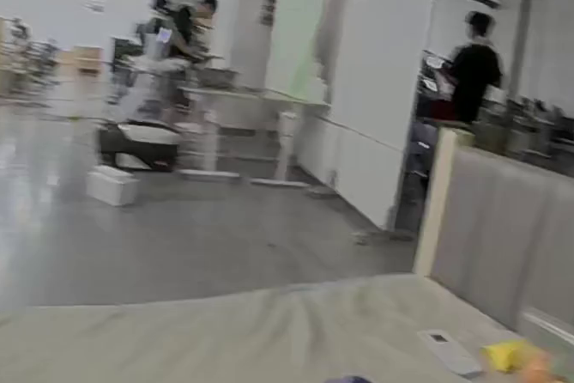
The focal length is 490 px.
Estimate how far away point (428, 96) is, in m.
4.023
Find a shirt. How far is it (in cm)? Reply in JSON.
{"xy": [477, 69], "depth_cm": 408.7}
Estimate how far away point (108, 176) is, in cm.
290.6
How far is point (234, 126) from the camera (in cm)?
544.3
